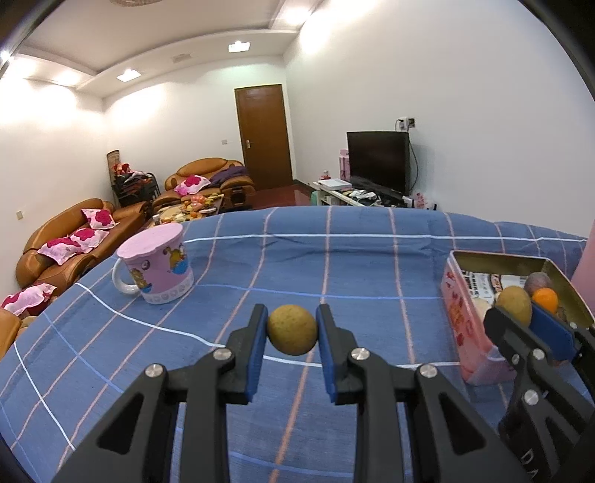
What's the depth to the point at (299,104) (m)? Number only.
3.16
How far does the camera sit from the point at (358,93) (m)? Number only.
1.71
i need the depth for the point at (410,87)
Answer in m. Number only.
1.11
